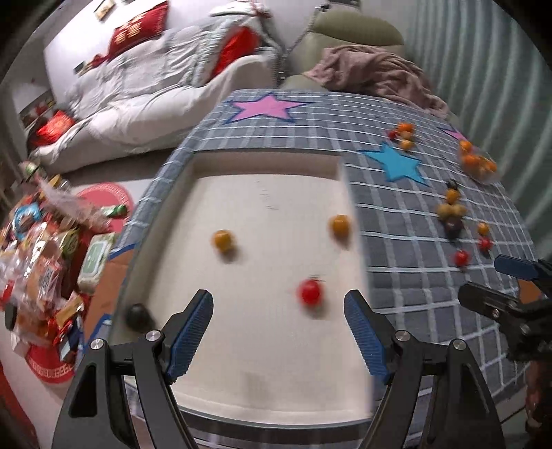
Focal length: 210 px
Width of the red fruit seen at (309, 289) please. Report lengths in centimeters.
1.8 cm
Give the depth of the red fruit seen at (309, 289) relative to the camera.
[a] 26.2 cm
[b] 42.0 cm
[c] 16.3 cm
c
